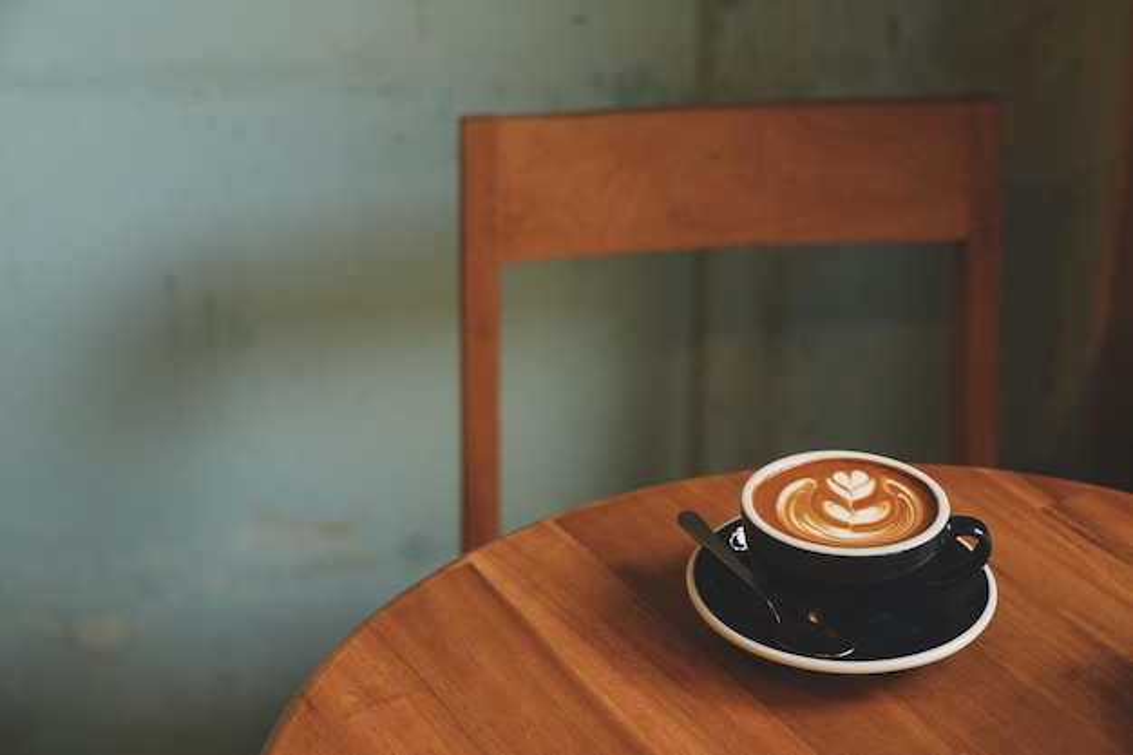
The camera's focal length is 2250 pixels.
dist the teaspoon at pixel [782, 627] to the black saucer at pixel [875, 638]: 45 millimetres
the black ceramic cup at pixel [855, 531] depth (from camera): 1116 millimetres
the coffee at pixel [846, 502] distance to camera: 1137 millimetres
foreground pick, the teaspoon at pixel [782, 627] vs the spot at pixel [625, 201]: The teaspoon at pixel [782, 627]
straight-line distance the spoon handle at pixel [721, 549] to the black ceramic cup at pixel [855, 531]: 75 millimetres
